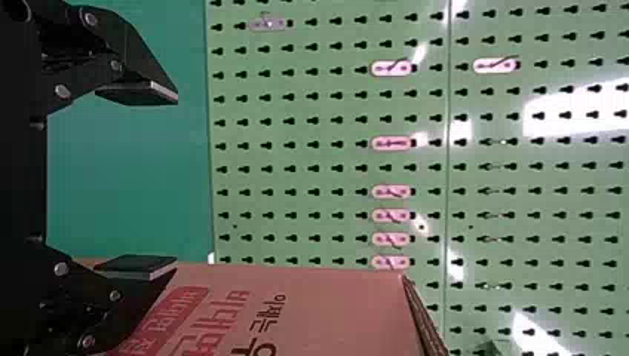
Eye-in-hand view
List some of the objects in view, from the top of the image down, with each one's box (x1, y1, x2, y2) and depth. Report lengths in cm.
green metal pegboard: [208, 0, 629, 356]; 66.1 cm
pink plastic clip: [249, 18, 288, 33]; 66.4 cm
pink plastic clip: [473, 58, 519, 74]; 64.3 cm
pink plastic clip: [371, 59, 412, 77]; 65.7 cm
pink plastic clip: [371, 136, 412, 151]; 67.3 cm
pink plastic clip: [372, 185, 412, 199]; 68.4 cm
pink plastic clip: [372, 209, 412, 222]; 69.1 cm
pink plastic clip: [372, 233, 411, 248]; 69.6 cm
pink plastic clip: [371, 255, 411, 270]; 70.4 cm

